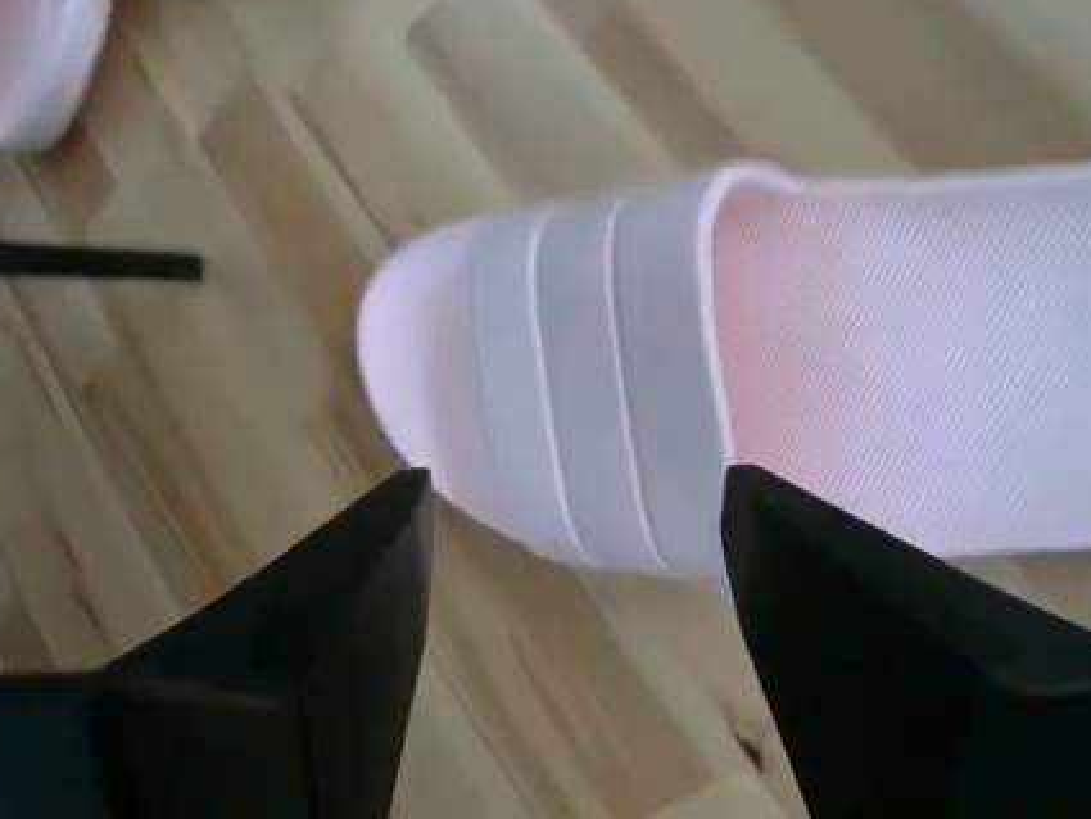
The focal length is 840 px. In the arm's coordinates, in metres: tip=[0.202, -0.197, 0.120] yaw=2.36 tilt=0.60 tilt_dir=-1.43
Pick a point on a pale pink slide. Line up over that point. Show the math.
Pale pink slide: at (879, 358)
Spot straight below the gripper: (791, 425)
Error right in the image ~ 0.022 m
Error up in the image ~ 0.019 m
Image right, in the arm's axes = (cos(yaw), sin(yaw)) = (cos(2.36), sin(2.36)) = (-0.710, 0.704)
Image up, in the arm's axes = (-sin(yaw), cos(yaw)) = (-0.704, -0.710)
Move = error right * image right + error up * image up = 0.022 * (-0.710, 0.704) + 0.019 * (-0.704, -0.710) = (-0.029, 0.002) m
Goal = tip + move = (0.202, -0.197) + (-0.029, 0.002) = (0.173, -0.195) m
Length of the move = sqrt((-0.029)**2 + 0.002**2) = 0.029 m
Lined up before moving (within 0.02 m)? 0.029 >= 0.02, so no
